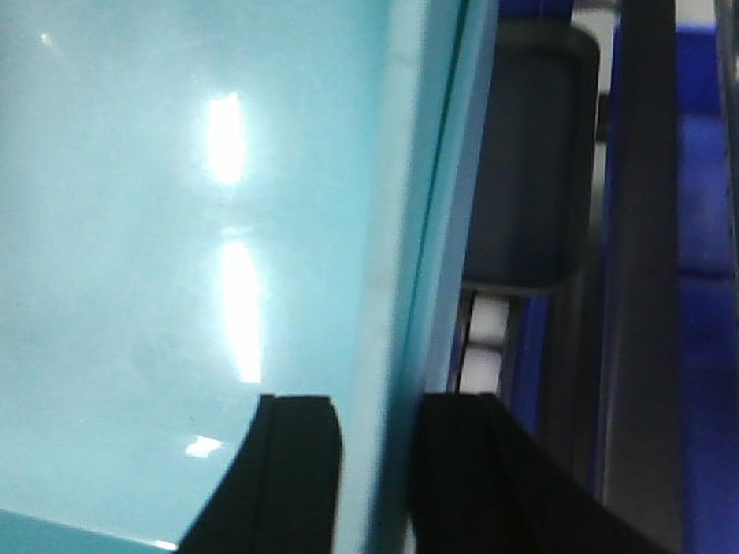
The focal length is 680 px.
how far between the surface at (456, 104) and the surface at (133, 218)
In centimeters, please. Format: JSON
=> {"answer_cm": 12}
Please determine how far apart the surface at (456, 147) and the surface at (271, 334) are. In centimeters, please. Format: JSON
=> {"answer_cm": 9}
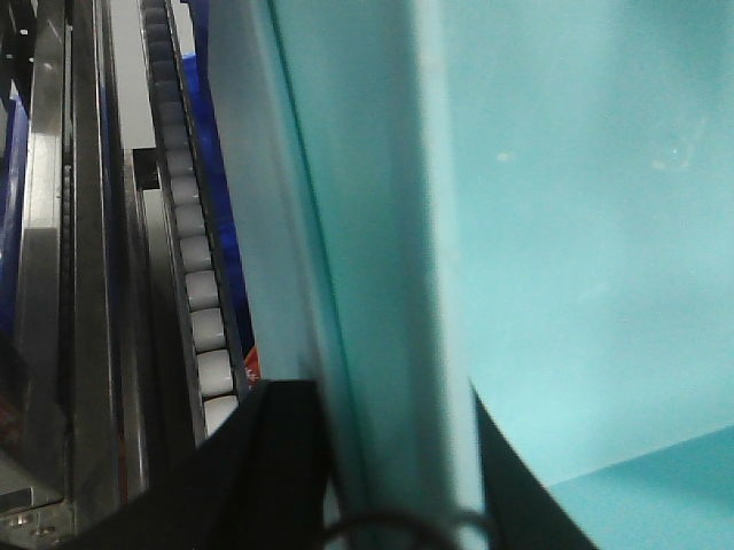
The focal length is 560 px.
how far between the surface at (122, 488) and the surface at (73, 306)
In centimeters, please. Format: JSON
=> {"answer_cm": 13}
Please determine how far apart the surface at (414, 136) and the surface at (435, 488) are. In centimeters, please. Format: JSON
=> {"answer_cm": 4}
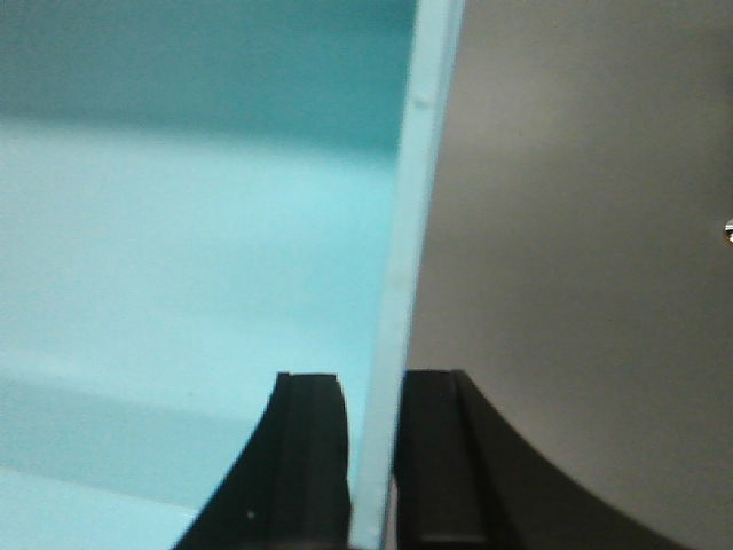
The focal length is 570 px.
how far between the surface at (538, 469) and the surface at (233, 290)
In centimeters, please. Format: JSON
=> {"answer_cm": 14}
Please determine how far apart the surface at (24, 324) and the surface at (188, 292) are. In centimeters, please. Format: JSON
=> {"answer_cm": 7}
